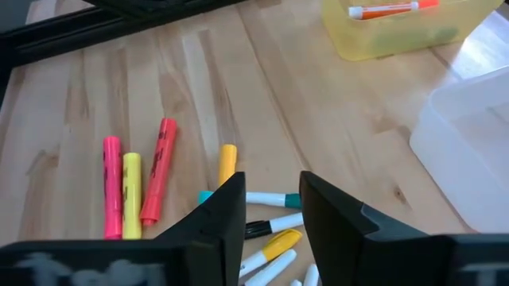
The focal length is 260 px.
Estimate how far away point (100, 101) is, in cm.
35.1
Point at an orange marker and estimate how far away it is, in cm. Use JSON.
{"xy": [151, 210], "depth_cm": 25.0}
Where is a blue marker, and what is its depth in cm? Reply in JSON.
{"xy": [271, 199], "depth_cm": 24.9}
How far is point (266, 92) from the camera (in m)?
0.326
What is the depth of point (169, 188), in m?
0.276
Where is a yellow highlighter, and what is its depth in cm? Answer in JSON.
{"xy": [131, 186], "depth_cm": 26.4}
